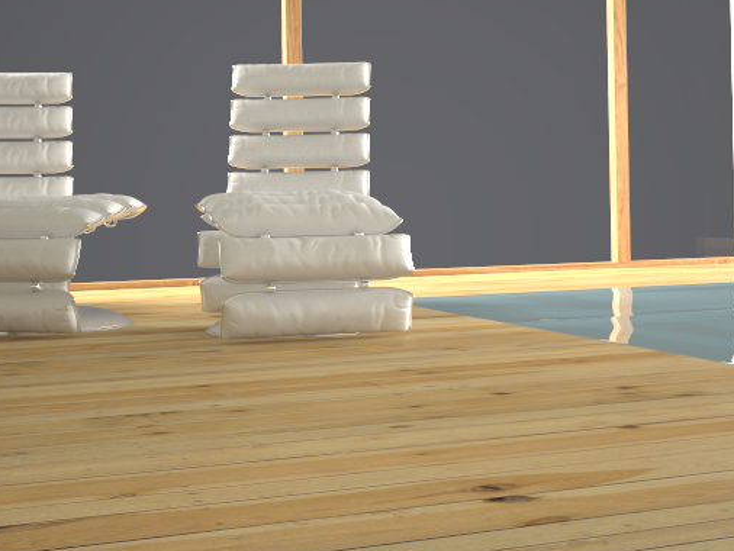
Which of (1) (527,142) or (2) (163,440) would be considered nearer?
(2) (163,440)

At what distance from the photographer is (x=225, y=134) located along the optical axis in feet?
20.3

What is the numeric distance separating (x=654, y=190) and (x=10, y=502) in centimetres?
575

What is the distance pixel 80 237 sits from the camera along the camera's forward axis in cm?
597

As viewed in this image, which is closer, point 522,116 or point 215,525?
point 215,525

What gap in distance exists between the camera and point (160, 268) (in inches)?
241

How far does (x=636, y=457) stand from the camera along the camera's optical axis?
2.03m

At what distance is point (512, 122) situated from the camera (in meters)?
6.76

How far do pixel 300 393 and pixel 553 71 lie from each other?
4.46m

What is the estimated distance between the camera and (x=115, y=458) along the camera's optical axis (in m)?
2.09

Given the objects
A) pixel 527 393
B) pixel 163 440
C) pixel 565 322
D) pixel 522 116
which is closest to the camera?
pixel 163 440

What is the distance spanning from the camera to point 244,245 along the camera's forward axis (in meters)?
3.65

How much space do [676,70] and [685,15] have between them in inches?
12.6

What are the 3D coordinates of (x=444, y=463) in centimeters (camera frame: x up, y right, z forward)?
(-29, 12, 201)

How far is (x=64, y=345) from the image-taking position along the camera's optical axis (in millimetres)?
3724

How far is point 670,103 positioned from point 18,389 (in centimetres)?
505

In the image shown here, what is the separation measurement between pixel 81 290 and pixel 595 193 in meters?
2.79

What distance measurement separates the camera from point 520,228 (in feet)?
22.3

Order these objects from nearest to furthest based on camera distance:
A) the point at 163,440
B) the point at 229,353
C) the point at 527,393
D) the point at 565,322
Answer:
the point at 163,440 < the point at 527,393 < the point at 229,353 < the point at 565,322

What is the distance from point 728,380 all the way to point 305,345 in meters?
1.25

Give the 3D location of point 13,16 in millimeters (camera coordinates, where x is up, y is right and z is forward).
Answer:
(1177, -1606, 5801)

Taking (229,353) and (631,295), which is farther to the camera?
(631,295)

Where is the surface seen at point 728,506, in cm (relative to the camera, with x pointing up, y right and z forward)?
(-30, 47, 170)
